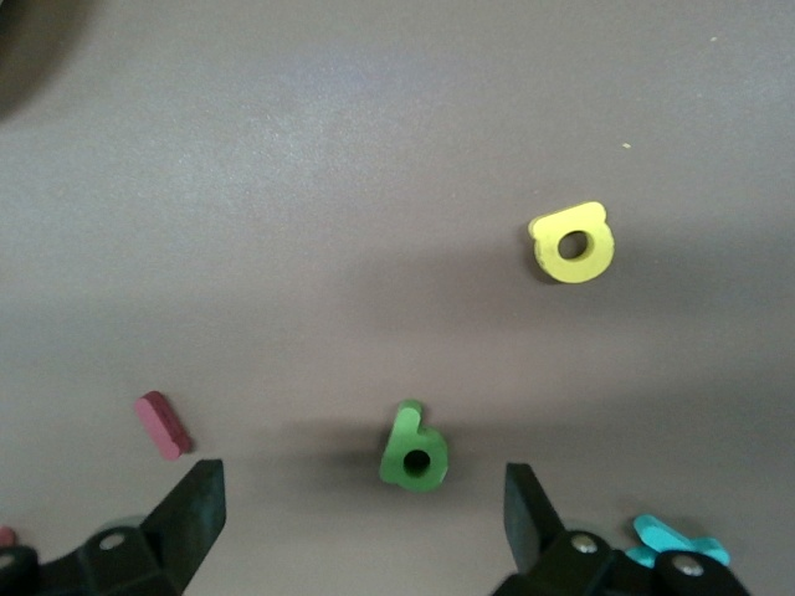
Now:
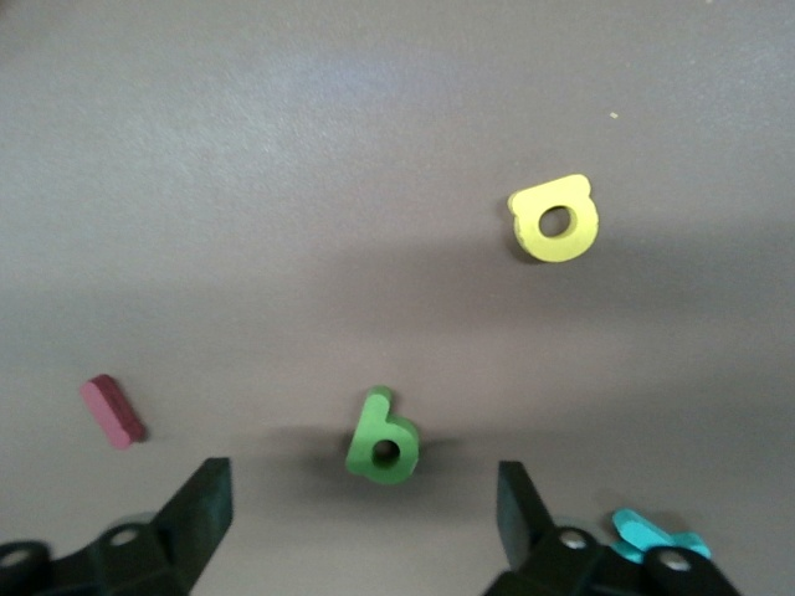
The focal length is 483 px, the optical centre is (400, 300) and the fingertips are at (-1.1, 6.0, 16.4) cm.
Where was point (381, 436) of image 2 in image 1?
[413, 447]
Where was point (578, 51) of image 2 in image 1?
[591, 88]
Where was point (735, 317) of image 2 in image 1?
[746, 330]
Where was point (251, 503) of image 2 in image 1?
[289, 510]
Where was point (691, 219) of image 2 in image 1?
[702, 239]
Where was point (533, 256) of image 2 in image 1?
[553, 277]
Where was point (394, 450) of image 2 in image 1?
[425, 459]
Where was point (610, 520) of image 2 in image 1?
[631, 526]
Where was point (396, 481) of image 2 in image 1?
[427, 488]
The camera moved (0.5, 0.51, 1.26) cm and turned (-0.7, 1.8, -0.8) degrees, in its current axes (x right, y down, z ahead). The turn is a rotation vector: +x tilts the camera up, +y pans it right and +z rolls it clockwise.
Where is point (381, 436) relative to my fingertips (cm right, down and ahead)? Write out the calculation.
Same point in image 1: (413, 447)
Lens distortion: small
With the camera's turn undone = (413, 447) rotated by (0.7, -1.8, 0.8) degrees = (396, 441)
Shift in x = 396 - 381 = 15 px
Pixels from centre = 396 - 400 = -4 px
Depth = (focal length × move right - pixels from centre × move ahead) / shift = (483 × 0.5 - (-4) × 1.26) / 15 = (241.5 - (-5.04)) / 15 = 246.54 / 15 = 16.4 cm
Right of the camera = (x - centre x) × depth / focal length = (381 - 400) × 16.4 / 483 = -0.6 cm
Down from the camera = (y - centre y) × depth / focal length = (436 - 300) × 16.4 / 483 = 4.6 cm
Offset = (right, down, depth) - fingertips = (-0.6, 4.6, 16.4) - (-1.1, 6.0, 16.4) = (0.5, -1.4, 0.0) cm
Between the fingers? maybe
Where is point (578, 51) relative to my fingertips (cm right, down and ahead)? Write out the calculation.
Same point in image 1: (591, 88)
Lens distortion: small
With the camera's turn undone = (591, 88) rotated by (0.7, -1.8, 0.8) degrees = (578, 86)
Shift in y = 86 - 51 = 35 px
Pixels from centre = 86 - 300 = -214 px
Depth = (focal length × move down - pixels from centre × move ahead) / shift = (483 × 0.51 - (-214) × 1.26) / 35 = (246.33 - (-269.64)) / 35 = 515.97 / 35 = 14.7 cm
Right of the camera = (x - centre x) × depth / focal length = (578 - 400) × 14.7 / 483 = 5.4 cm
Down from the camera = (y - centre y) × depth / focal length = (51 - 300) × 14.7 / 483 = -7.6 cm
Offset = (right, down, depth) - fingertips = (5.4, -7.6, 14.7) - (-1.1, 6.0, 16.4) = (6.5, -13.6, -1.7) cm
Between the fingers? no
